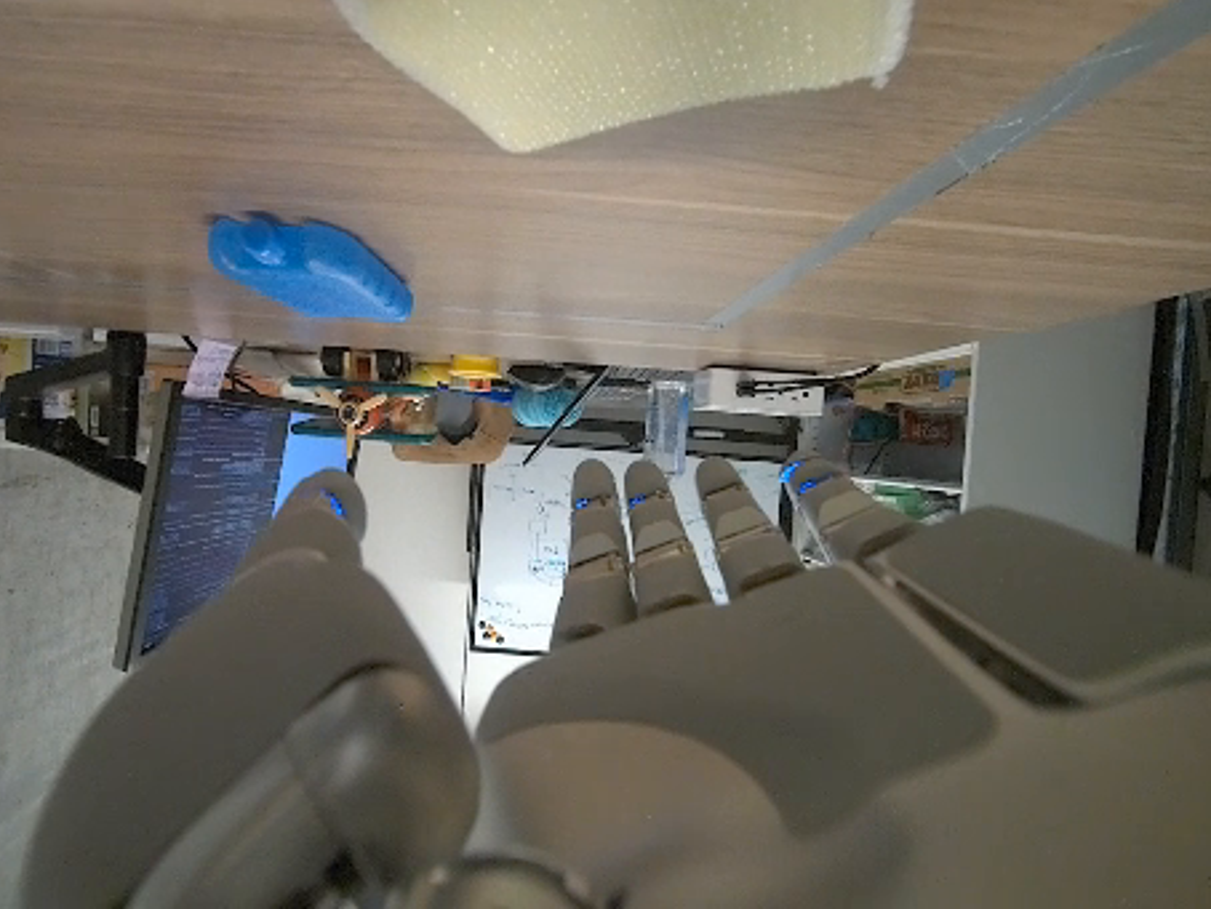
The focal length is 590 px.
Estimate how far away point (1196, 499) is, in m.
1.350
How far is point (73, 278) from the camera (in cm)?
49.7
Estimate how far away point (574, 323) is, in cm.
52.6
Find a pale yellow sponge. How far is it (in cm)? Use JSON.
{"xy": [566, 41], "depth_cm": 13.4}
